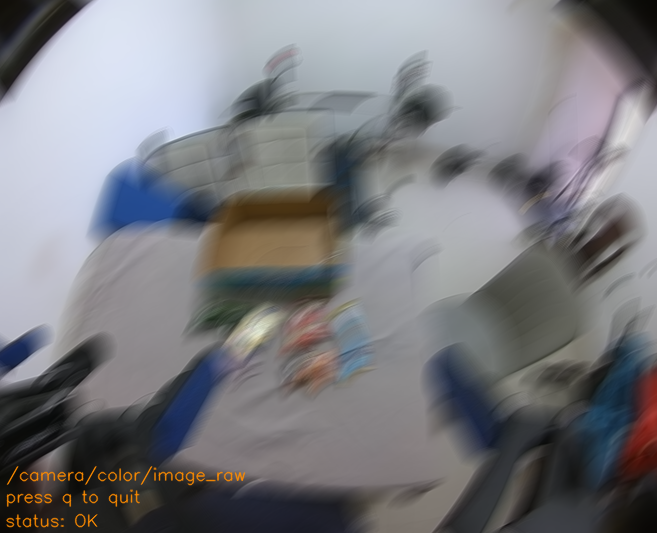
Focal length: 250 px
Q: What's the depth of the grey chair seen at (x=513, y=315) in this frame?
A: 30.8 inches.
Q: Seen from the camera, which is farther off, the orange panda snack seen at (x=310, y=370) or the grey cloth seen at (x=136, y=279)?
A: The grey cloth.
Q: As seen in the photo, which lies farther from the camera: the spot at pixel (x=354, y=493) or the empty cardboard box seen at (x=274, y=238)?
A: The empty cardboard box seen at (x=274, y=238).
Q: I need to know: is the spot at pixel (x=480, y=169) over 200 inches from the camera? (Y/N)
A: N.
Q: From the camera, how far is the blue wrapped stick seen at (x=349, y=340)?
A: 21.8 inches.
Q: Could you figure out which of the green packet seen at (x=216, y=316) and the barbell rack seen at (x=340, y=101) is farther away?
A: The barbell rack.
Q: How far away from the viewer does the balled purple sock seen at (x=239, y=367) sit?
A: 19.3 inches.
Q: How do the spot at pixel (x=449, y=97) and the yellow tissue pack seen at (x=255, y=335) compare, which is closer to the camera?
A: The yellow tissue pack seen at (x=255, y=335).
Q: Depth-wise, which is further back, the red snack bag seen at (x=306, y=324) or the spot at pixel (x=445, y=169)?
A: The spot at pixel (x=445, y=169).
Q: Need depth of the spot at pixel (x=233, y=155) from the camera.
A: 79.2 inches.
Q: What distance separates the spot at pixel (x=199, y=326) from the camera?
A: 21.5 inches.
